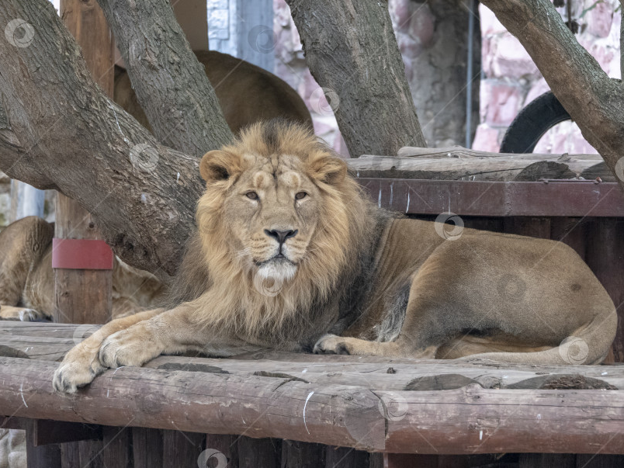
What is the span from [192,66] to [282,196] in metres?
3.39

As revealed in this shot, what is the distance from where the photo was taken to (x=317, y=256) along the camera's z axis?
6.98m

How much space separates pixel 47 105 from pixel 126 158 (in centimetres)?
69

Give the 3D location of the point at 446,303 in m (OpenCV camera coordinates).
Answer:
(0.57, 0.29, 6.84)

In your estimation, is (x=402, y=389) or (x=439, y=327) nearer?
(x=402, y=389)

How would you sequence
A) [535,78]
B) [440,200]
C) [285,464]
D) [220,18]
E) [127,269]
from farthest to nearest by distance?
[535,78] > [220,18] > [127,269] > [440,200] > [285,464]

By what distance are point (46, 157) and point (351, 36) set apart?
3666 mm

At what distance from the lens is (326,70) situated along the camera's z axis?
11250 mm

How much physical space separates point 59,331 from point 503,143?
19.0ft

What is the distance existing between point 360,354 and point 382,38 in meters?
4.90

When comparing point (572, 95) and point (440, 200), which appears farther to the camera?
point (440, 200)

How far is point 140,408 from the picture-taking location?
5832 mm

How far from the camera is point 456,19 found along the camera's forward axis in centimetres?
2837

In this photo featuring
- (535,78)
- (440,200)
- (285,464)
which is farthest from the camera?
(535,78)

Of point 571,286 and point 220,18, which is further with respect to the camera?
point 220,18

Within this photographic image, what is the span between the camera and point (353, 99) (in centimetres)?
1119

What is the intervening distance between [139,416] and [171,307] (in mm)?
1928

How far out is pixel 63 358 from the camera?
6828 millimetres

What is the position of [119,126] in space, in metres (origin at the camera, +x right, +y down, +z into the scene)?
(-0.93, -0.52, 7.89)

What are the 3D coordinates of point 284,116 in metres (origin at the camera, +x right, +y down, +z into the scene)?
(-0.26, -1.11, 15.37)

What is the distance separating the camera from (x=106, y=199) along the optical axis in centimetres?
810

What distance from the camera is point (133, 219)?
830 cm

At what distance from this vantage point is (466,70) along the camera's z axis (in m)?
28.7
